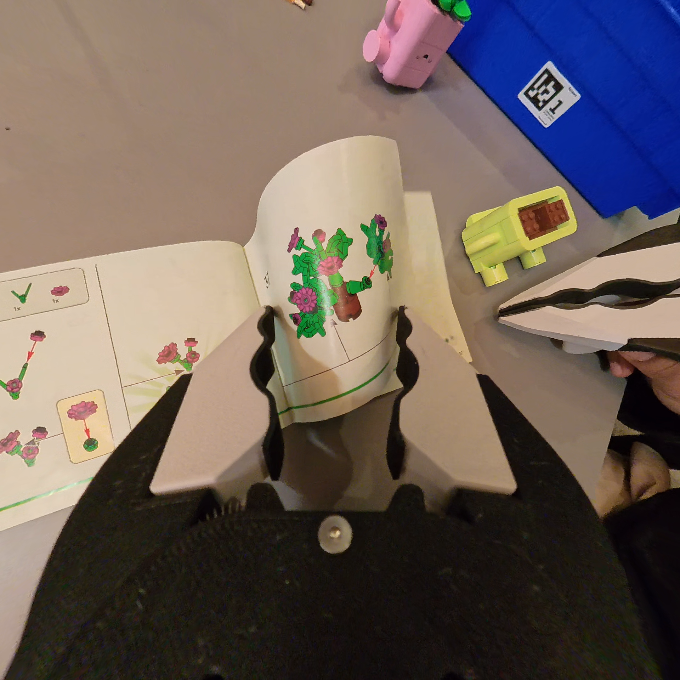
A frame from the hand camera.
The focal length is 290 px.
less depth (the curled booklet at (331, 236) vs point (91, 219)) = The curled booklet at (331, 236).
